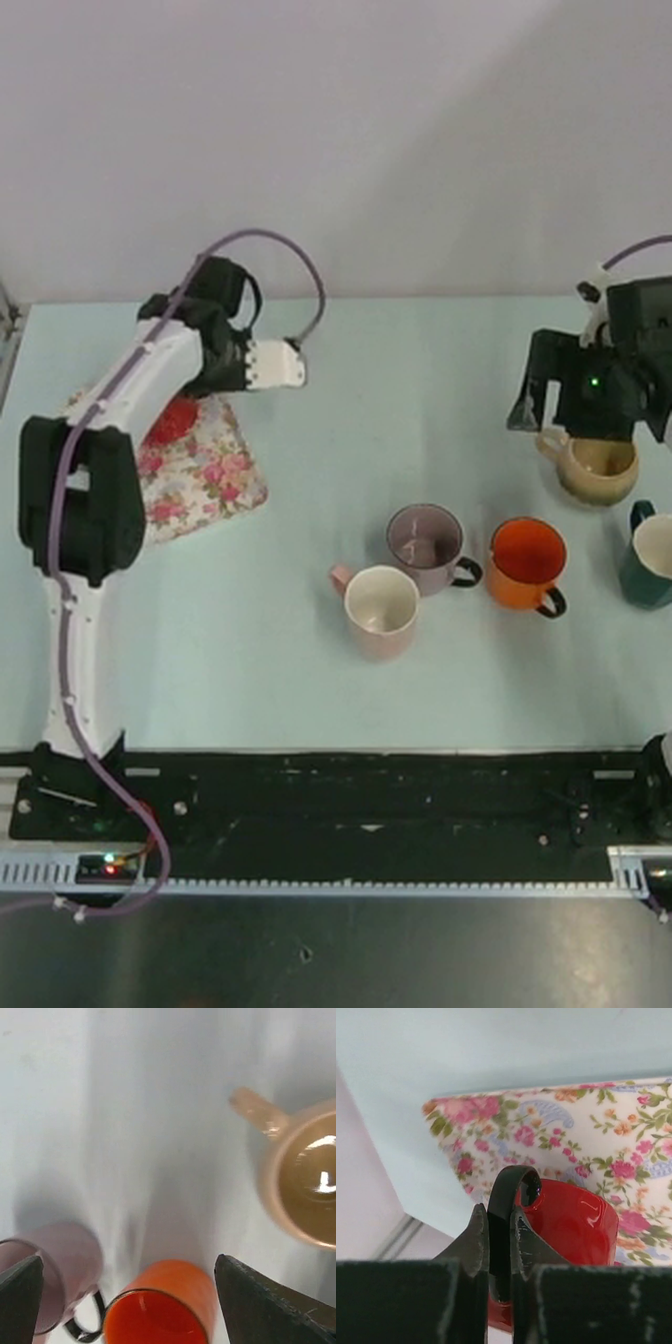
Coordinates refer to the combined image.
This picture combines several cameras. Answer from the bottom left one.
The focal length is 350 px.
forward reach from the gripper tips to the orange mug near [156, 1336] (mm) = 44
the orange mug near [156, 1336] left/right from fingers (mm) = 25 right
